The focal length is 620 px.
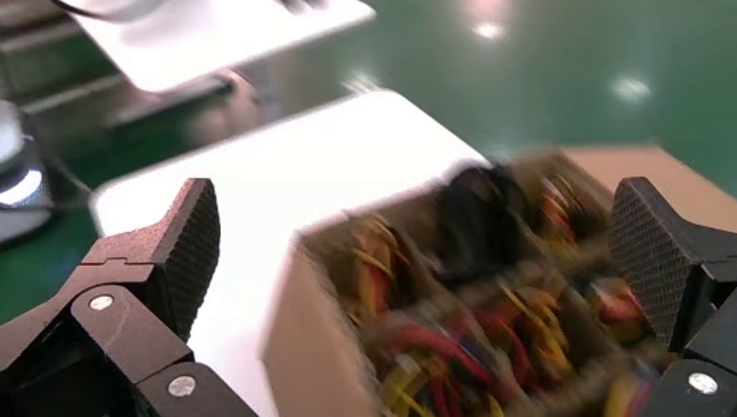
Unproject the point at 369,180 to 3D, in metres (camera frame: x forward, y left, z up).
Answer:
(0.940, -0.002, 0.044)

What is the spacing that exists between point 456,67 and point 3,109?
157.2 centimetres

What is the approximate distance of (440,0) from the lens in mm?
2882

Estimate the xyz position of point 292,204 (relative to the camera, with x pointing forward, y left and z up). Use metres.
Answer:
(0.903, 0.111, 0.007)

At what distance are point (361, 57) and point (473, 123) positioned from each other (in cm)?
64.4

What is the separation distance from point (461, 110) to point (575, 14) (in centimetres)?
93.6

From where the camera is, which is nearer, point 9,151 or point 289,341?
point 289,341

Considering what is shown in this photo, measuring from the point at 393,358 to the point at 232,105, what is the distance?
6.189 feet

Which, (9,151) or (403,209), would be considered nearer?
(403,209)

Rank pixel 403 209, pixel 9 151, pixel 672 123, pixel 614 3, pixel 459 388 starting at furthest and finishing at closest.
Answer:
pixel 614 3
pixel 672 123
pixel 9 151
pixel 403 209
pixel 459 388

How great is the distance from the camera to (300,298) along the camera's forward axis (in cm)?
46.1

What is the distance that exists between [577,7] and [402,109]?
2.03 m

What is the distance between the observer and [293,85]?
2.38m

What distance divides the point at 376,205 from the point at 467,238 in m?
0.09

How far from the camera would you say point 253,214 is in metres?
0.89

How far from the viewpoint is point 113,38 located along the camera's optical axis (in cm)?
138.4

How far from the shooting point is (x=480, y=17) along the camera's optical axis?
2740 millimetres

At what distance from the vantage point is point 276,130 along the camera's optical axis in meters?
1.05

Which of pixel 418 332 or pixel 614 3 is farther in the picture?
pixel 614 3

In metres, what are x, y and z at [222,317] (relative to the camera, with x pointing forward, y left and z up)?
(0.754, 0.175, -0.130)

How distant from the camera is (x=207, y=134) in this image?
6.710 ft

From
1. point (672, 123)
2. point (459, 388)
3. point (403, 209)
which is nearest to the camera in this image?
point (459, 388)

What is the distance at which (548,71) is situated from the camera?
7.715 feet
